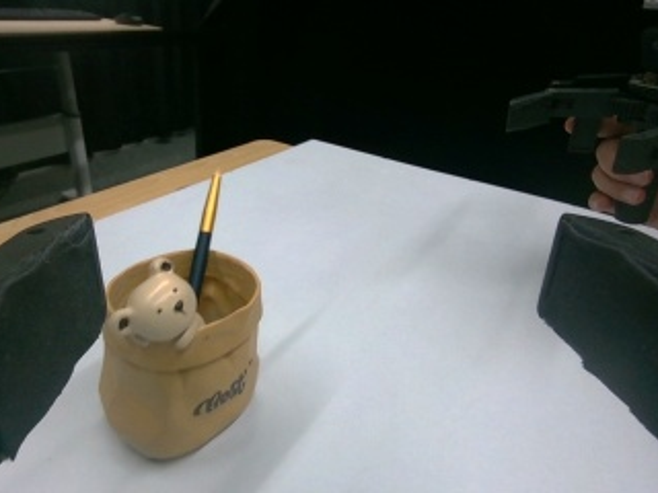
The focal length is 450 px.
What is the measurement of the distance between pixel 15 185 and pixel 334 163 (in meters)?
1.94

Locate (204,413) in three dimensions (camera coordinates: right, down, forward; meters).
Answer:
(-0.060, 0.080, 0.210)

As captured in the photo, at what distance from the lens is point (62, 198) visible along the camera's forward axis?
1.86 m

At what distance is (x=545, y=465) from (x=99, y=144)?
2.53m

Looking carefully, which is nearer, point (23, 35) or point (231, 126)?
point (23, 35)

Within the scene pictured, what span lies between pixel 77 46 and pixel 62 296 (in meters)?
1.32

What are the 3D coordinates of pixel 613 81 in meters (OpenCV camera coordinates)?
(0.222, -0.130, 0.367)

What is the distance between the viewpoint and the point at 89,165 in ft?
7.29

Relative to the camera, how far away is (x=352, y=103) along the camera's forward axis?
1.15 m

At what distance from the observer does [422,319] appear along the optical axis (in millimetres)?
346

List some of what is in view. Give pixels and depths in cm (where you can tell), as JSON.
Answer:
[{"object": "small bear", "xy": [157, 313], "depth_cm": 16.6}, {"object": "pen", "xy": [204, 233]}, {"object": "pot", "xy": [181, 370], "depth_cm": 19.1}]

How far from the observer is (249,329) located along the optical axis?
0.711 ft

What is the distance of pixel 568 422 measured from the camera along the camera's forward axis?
0.27m

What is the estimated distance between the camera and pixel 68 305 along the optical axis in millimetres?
73

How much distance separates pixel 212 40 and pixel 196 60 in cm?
9.1

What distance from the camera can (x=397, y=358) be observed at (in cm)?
30.4

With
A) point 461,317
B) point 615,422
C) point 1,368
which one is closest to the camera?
point 1,368

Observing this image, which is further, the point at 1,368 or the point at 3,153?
the point at 3,153
